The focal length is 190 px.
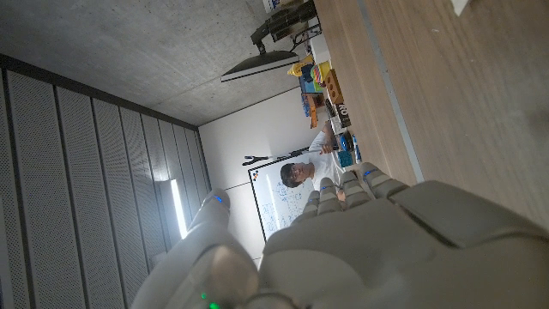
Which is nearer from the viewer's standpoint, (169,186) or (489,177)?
(489,177)

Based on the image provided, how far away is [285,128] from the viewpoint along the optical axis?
2305 millimetres

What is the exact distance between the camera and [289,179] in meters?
1.638

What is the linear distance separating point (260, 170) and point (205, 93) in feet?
2.944

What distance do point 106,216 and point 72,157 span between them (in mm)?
387

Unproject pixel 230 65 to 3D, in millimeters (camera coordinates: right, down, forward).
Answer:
(-379, -760, 1597)

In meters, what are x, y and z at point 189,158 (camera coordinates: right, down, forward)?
(-1.005, -0.061, 2.214)

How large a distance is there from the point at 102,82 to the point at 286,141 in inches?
66.44

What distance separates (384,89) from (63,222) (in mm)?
1564

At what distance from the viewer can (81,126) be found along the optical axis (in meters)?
1.244

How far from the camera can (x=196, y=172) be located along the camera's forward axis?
2.253 m

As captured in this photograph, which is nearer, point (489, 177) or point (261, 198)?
point (489, 177)

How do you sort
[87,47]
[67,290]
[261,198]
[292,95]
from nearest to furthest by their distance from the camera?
1. [67,290]
2. [87,47]
3. [261,198]
4. [292,95]

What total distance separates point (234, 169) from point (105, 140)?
4.187 ft

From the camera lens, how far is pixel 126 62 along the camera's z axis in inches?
49.80

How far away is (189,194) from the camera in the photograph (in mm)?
2050

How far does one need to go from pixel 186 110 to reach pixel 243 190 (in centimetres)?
105.3

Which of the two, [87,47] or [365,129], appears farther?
[87,47]

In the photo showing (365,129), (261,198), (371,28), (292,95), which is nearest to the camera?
(371,28)

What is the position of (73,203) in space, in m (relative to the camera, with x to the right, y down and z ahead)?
(-1.167, 0.211, 1.098)

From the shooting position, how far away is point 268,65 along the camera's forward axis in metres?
0.844

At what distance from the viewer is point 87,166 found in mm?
1216

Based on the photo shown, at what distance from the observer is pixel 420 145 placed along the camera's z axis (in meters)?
0.218
